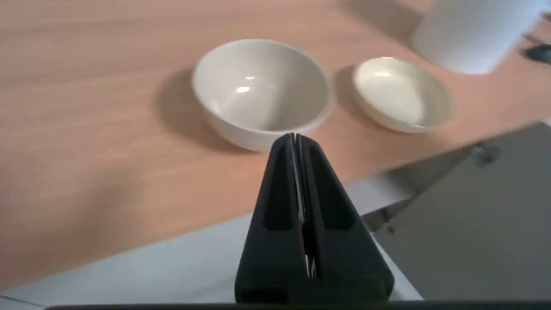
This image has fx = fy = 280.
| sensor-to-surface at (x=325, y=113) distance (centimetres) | 27.8 |
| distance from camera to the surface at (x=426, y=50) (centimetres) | 50.2 |
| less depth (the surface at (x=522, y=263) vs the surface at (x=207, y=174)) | surface at (x=207, y=174) |
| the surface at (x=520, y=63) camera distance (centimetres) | 56.2 |
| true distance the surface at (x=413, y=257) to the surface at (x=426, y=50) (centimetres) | 62.9 |
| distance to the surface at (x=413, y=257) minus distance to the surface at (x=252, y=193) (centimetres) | 56.2 |
